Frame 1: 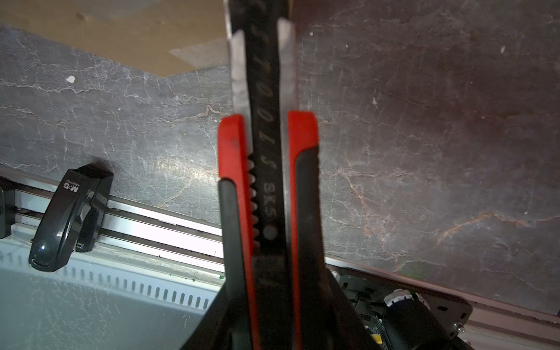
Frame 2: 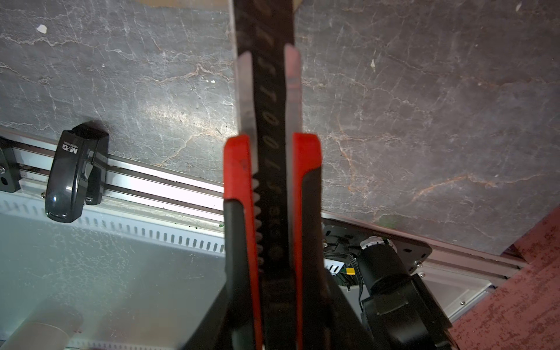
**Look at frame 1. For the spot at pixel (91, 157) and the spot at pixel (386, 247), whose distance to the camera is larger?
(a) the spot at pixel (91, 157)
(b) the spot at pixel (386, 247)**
(b)

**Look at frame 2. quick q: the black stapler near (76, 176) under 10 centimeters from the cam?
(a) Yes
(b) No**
(b)

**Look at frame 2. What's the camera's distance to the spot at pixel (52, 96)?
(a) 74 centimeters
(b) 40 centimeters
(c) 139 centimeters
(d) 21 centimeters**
(d)

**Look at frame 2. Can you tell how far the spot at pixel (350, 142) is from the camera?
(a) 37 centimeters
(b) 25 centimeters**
(b)

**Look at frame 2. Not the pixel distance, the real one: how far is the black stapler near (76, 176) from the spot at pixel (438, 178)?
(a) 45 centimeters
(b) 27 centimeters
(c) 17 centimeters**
(a)

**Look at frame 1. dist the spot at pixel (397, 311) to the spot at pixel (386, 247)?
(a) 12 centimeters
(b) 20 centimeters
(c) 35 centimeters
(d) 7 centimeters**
(d)

